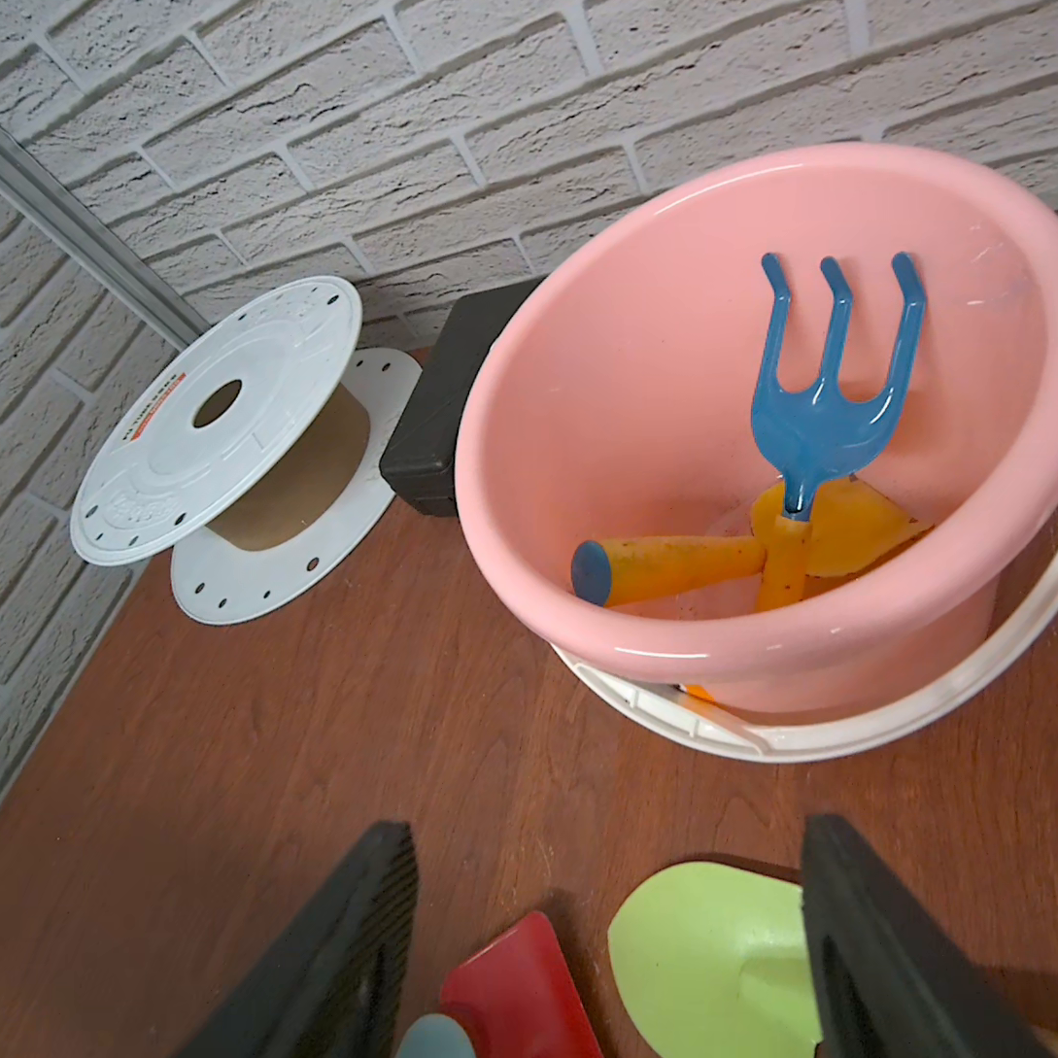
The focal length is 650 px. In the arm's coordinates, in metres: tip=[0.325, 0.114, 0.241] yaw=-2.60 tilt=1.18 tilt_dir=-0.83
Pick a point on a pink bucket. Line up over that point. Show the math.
Pink bucket: at (606, 427)
Spot straight below the gripper: (868, 983)
Gap right in the picture ≈ -0.059 m
Gap up in the picture ≈ 0.199 m
Picture right, in the arm's axes = (cos(yaw), sin(yaw)) = (cos(-2.60), sin(-2.60)) = (-0.857, -0.516)
Picture up, in the arm's axes = (-sin(yaw), cos(yaw)) = (0.516, -0.857)
Move = gap right × picture right + gap up × picture up = -0.059 × (-0.857, -0.516) + 0.199 × (0.516, -0.857) = (0.153, -0.140) m
Target = tip + move = (0.325, 0.114) + (0.153, -0.140) = (0.478, -0.026) m
Distance to move = √(0.153² + (-0.140)²) = 0.207 m
Already lined up (within 0.02 m)? 0.207 ≥ 0.02, so no
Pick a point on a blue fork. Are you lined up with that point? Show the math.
Blue fork: at (820, 435)
Spot straight below the gripper: (868, 983)
Gap right in the picture ≈ 0.035 m, after correcting for the viewing angle (in raw pixels, the point is left of the landing spot)
Gap up in the picture ≈ 0.180 m
Picture right, in the arm's axes = (cos(yaw), sin(yaw)) = (cos(-2.60), sin(-2.60)) = (-0.857, -0.516)
Picture up, in the arm's axes = (-sin(yaw), cos(yaw)) = (0.516, -0.857)
Move = gap right × picture right + gap up × picture up = 0.035 × (-0.857, -0.516) + 0.180 × (0.516, -0.857) = (0.063, -0.172) m
Target = tip + move = (0.325, 0.114) + (0.063, -0.172) = (0.388, -0.058) m
Distance to move = √(0.063² + (-0.172)²) = 0.183 m
Lined up (within 0.02 m)? 0.183 ≥ 0.02, so no
